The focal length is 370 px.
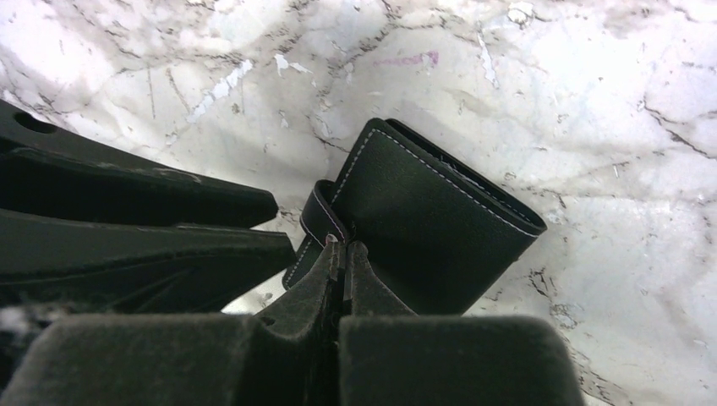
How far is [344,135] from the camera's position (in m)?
0.166

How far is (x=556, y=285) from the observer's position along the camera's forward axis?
14.7cm

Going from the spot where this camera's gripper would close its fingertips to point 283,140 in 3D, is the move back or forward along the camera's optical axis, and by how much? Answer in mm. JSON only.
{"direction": "forward", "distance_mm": 33}

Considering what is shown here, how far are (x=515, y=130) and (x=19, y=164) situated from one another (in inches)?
6.07

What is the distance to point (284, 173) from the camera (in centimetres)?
18.9

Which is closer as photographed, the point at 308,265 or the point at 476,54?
the point at 476,54

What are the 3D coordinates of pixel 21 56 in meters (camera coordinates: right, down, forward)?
(-0.241, -0.106, 0.258)

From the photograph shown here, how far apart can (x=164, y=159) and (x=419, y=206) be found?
0.174 metres

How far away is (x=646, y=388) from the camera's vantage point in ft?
0.476

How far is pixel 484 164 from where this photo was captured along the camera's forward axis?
0.470ft

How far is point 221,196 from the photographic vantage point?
0.134 metres

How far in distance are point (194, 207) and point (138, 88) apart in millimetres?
132

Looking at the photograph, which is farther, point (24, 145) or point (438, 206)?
point (438, 206)

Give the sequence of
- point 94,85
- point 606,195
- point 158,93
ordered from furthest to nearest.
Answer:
1. point 94,85
2. point 158,93
3. point 606,195

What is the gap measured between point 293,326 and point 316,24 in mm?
130

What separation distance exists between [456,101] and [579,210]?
0.199 ft

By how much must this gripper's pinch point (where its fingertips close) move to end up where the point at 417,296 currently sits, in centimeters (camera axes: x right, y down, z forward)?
(2.9, 1.9, 0.1)

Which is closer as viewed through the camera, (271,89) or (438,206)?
(438,206)

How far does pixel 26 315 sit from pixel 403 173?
11.6 cm

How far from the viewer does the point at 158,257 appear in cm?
9.9

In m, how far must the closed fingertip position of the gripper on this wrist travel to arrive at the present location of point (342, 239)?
0.005

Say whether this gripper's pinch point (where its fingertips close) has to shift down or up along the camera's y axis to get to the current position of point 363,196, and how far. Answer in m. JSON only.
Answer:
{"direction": "up", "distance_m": 0.022}

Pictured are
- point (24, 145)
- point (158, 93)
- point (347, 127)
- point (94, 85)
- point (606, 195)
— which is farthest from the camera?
point (94, 85)

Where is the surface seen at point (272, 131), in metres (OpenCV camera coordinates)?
(-0.044, -0.037, 0.183)

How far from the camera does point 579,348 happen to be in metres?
0.151

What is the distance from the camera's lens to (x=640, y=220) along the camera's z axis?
0.126m

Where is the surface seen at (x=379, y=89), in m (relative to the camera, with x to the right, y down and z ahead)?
(0.008, -0.048, 0.152)
